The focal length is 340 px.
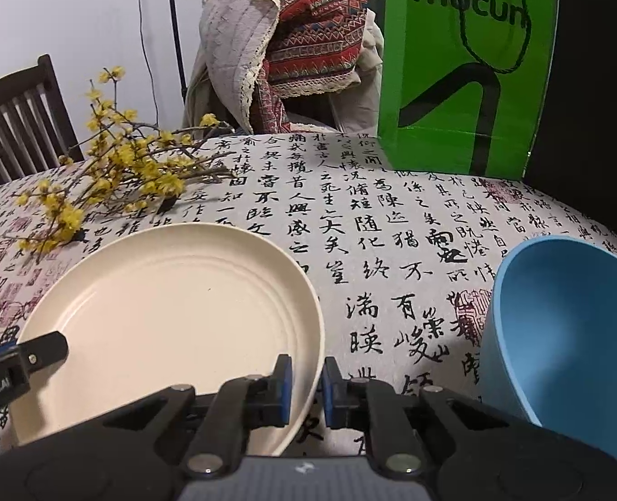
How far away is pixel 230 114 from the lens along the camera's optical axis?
96.1 cm

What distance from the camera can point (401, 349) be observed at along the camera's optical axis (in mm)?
191

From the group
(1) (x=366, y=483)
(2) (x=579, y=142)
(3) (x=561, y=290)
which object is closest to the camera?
(1) (x=366, y=483)

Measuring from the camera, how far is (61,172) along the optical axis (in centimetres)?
43.7

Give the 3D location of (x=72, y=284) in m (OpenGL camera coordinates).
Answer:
(-0.160, -0.019, -0.188)

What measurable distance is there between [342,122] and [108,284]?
935 millimetres

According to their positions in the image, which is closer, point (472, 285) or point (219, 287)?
point (219, 287)

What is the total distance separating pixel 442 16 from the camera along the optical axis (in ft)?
0.820

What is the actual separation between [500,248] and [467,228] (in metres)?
0.037

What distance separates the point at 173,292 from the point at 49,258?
191 mm

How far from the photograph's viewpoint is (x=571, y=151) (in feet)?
0.976

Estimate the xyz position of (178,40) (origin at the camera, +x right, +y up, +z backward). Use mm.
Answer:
(-583, 983, -1252)

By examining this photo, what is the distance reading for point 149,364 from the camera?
162 millimetres

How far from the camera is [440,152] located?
35.1 cm

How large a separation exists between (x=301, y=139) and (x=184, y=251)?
0.275 m

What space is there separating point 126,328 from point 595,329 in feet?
0.979

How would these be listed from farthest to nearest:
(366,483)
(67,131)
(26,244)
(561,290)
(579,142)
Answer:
1. (67,131)
2. (579,142)
3. (26,244)
4. (561,290)
5. (366,483)

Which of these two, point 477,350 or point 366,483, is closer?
point 366,483

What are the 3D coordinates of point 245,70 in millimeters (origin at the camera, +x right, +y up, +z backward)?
(-138, 408, -671)

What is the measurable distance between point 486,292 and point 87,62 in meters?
1.462

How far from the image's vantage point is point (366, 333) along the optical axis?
20.0 centimetres

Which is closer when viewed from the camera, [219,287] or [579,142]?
[219,287]

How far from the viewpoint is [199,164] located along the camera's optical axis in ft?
1.092
